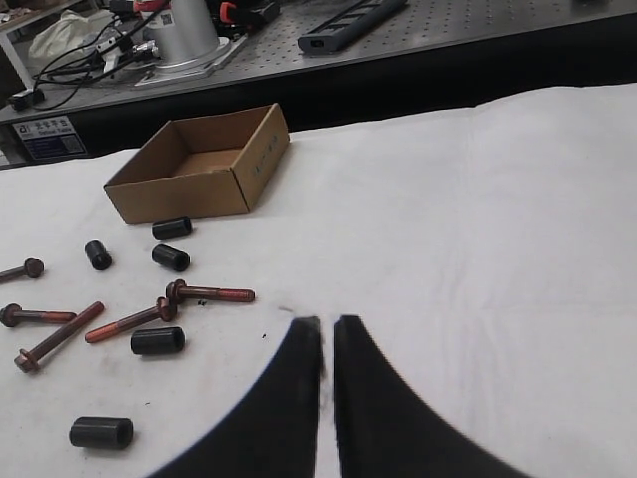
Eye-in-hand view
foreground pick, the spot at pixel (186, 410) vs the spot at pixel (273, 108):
the spot at pixel (186, 410)
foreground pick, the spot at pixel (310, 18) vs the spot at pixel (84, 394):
the spot at pixel (84, 394)
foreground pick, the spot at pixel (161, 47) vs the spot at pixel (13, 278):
the spot at pixel (13, 278)
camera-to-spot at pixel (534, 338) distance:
30.3 cm
